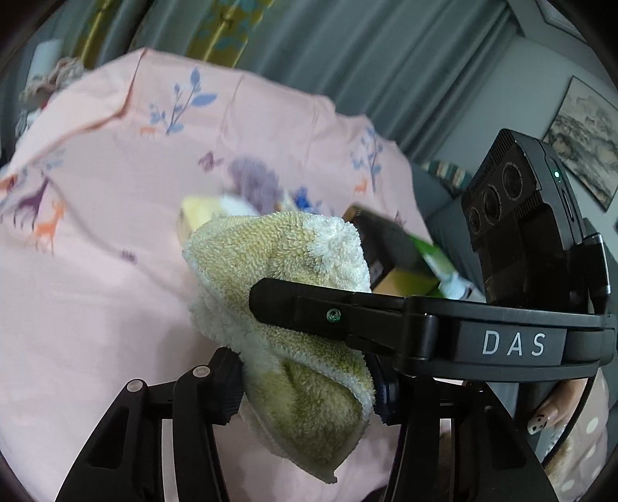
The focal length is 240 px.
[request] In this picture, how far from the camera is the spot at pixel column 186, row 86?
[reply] Around 40.2 centimetres.
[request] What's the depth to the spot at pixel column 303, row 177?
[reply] Maybe 57.6 centimetres.
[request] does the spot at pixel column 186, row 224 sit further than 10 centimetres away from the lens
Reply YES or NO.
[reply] YES
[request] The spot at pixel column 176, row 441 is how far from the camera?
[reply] That's 4.0 centimetres.
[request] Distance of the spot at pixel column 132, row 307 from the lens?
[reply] The camera is 17.2 centimetres from the spot at pixel column 132, row 307.
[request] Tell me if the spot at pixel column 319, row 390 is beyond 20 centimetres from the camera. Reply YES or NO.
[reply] NO
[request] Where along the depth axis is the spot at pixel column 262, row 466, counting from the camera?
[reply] Around 12.9 centimetres.
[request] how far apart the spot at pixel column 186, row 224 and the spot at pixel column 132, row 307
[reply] Around 10.6 centimetres.
